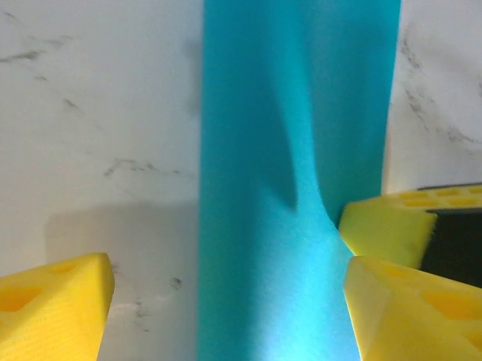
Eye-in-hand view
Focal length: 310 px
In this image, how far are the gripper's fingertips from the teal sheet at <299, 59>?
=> 0.080 m
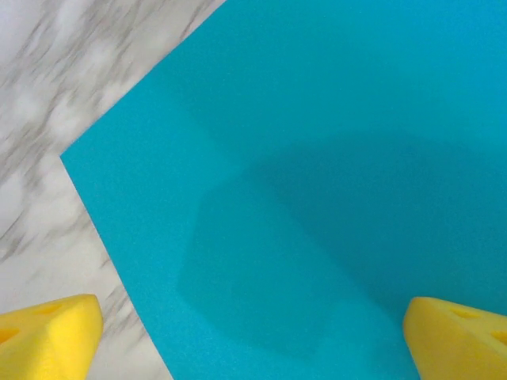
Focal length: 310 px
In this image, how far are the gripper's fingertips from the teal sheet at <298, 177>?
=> 0.045 m
